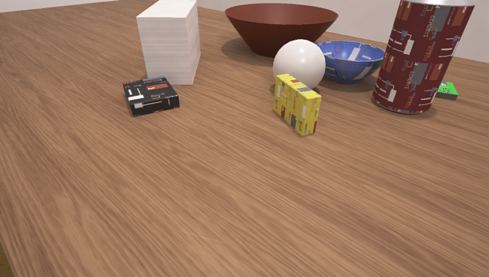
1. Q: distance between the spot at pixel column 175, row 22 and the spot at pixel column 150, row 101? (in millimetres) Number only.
107
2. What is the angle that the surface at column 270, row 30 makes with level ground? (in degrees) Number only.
55
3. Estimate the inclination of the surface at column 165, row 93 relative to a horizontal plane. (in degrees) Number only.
0
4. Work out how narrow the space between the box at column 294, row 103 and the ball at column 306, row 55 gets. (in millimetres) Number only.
20
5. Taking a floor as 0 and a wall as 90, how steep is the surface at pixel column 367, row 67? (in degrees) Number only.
71
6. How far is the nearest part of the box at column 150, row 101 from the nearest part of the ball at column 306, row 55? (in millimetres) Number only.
124
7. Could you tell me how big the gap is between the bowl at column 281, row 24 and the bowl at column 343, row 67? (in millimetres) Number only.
26
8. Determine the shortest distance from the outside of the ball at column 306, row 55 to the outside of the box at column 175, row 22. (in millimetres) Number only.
111
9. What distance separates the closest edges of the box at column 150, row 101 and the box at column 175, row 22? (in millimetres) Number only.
5
